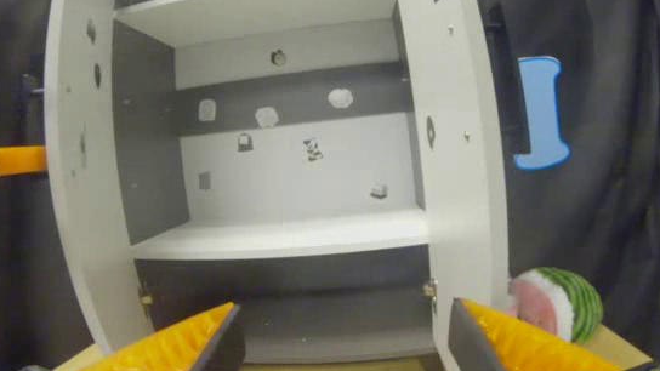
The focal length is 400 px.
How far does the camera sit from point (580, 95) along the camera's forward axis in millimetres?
808

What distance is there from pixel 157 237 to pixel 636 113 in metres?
1.15

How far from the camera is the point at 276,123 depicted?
82.7cm

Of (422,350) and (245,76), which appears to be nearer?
(422,350)

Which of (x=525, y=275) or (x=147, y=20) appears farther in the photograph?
(x=525, y=275)

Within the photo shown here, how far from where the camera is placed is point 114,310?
0.45 meters

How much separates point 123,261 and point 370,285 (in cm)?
54.5

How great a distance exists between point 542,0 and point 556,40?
4.88 inches

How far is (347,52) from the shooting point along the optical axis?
784 millimetres

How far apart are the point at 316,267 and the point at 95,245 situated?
51.8 cm

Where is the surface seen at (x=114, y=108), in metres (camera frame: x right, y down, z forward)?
(-0.342, -0.129, 0.538)

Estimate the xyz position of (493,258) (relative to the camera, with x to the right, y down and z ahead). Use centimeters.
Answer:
(12.7, 6.8, 28.4)

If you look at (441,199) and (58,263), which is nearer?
(441,199)

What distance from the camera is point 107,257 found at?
46.8 cm

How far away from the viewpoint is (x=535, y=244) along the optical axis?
0.92 meters

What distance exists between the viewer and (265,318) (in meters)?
0.74

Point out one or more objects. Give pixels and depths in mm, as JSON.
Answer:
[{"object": "watermelon-like ball", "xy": [562, 302], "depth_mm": 622}, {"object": "white shoe cabinet", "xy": [274, 7], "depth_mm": 627}]

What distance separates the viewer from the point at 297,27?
766 millimetres
